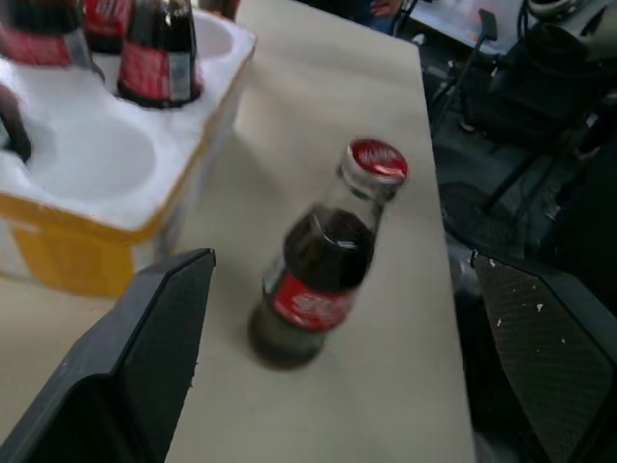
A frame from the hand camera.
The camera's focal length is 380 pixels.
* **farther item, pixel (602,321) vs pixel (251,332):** pixel (251,332)
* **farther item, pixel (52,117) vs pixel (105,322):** pixel (52,117)
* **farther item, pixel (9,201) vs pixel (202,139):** pixel (202,139)
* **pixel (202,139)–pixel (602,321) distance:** 22.5 centimetres
